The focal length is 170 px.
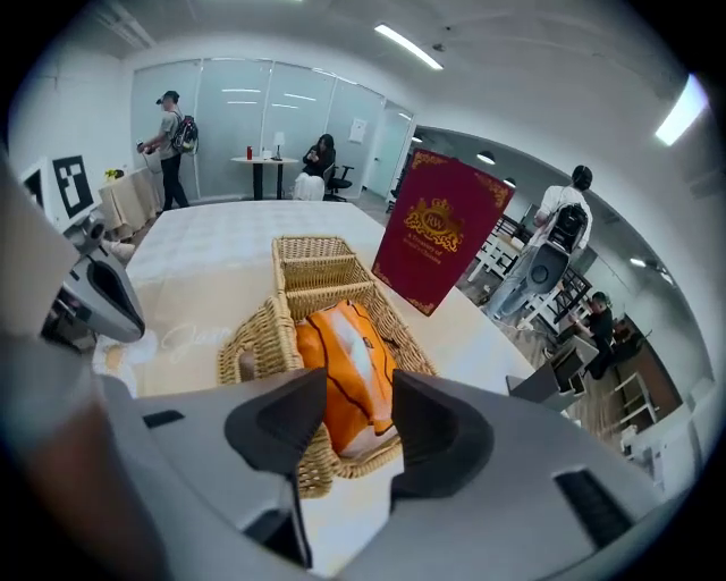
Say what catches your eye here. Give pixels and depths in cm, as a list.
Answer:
- orange pack (346,362): 13.4 cm

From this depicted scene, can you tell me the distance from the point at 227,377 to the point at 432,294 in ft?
1.09

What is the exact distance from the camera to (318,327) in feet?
0.52

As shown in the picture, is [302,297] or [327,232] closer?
[302,297]

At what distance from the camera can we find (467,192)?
0.663 feet

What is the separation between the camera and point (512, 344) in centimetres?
33.6

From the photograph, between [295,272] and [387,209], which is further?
[387,209]

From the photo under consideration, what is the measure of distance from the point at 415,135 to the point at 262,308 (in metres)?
5.47

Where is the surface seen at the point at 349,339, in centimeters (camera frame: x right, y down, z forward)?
(-1.0, 4.5, 14.9)

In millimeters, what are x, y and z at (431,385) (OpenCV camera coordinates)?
(37, 50, 79)

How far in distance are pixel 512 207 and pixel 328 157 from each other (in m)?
4.11

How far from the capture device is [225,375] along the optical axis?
0.15 metres

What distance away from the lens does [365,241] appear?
51.0cm

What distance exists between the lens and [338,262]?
25.8 cm

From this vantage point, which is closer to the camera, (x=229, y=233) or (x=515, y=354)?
(x=515, y=354)

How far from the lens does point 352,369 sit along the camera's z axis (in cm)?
13.0

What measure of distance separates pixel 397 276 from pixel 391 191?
12.435ft

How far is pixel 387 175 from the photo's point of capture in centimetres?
362.7
